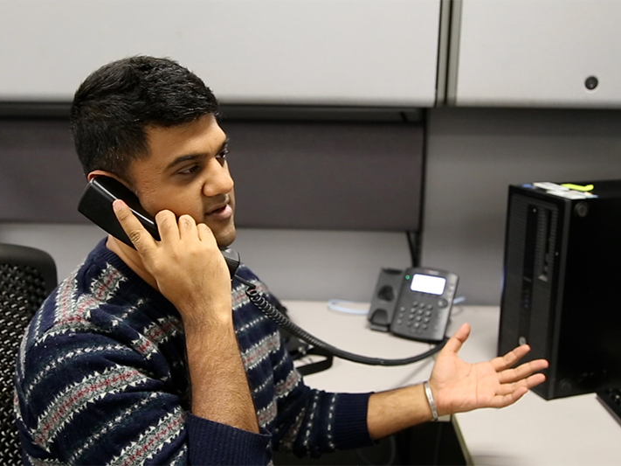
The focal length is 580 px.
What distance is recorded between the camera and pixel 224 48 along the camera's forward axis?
3.69 ft

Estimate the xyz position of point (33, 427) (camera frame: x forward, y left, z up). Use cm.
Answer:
(74, 35, -25)

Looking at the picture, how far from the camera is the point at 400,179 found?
4.68 feet

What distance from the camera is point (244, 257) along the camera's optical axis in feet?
5.12

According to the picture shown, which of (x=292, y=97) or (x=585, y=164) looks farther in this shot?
(x=585, y=164)

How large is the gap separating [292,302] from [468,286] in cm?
47

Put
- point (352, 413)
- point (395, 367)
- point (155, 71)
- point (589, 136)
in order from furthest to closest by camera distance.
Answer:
point (589, 136)
point (395, 367)
point (352, 413)
point (155, 71)

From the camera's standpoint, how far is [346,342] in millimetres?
1299

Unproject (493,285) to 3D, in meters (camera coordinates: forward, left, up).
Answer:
(1.53, -0.48, -0.14)

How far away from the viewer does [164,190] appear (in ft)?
2.64

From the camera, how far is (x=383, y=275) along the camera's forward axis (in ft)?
4.64

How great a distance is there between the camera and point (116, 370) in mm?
707

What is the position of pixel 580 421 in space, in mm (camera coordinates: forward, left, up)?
(983, -456, -319)

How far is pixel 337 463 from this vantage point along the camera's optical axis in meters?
1.57

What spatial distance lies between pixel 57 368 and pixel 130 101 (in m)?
0.35

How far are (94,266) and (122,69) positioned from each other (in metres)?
0.27

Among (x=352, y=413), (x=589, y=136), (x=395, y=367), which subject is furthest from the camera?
(x=589, y=136)

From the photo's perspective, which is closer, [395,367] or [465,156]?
[395,367]

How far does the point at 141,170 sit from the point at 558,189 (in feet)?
2.41

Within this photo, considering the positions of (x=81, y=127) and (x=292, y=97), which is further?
(x=292, y=97)

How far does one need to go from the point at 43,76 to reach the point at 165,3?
28cm

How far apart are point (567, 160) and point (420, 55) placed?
56cm

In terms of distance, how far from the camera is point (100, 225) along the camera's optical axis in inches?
31.0
